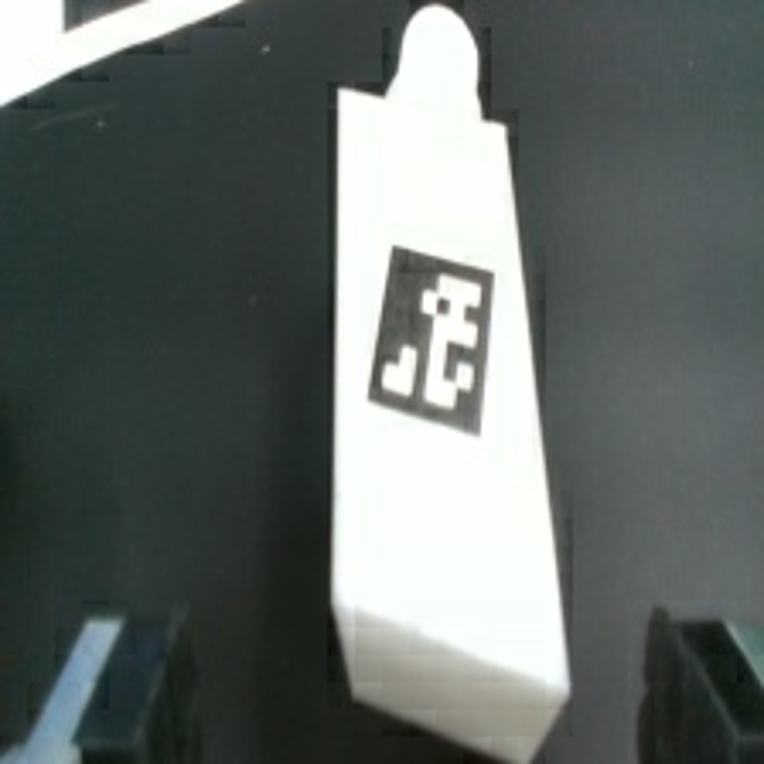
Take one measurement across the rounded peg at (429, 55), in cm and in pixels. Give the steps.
Physical size ~ 2.0 cm
Opposite edges: (400, 49), (480, 67)
Size in the image = sqrt((480 - 400)**2 + (67 - 49)**2) = 82 px
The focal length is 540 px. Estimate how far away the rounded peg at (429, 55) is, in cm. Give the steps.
Depth = focal length * physical size / size in the image = 540 * 2.0 / 82 = 13.2 cm
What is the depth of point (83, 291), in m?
0.14
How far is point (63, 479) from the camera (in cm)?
12.7
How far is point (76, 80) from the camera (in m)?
0.17
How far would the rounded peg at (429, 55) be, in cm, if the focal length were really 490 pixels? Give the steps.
Depth = focal length * physical size / size in the image = 490 * 2.0 / 82 = 12.0 cm
